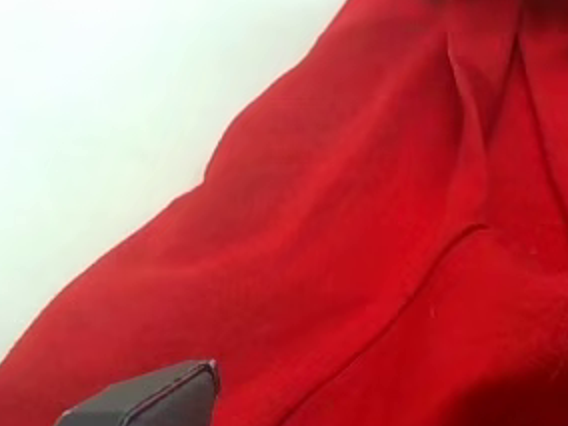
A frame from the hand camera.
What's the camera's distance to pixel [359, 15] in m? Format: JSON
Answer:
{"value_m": 0.34}
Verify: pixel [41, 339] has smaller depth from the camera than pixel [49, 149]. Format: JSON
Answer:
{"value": true}
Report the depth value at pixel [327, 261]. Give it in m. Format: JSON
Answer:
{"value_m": 0.22}
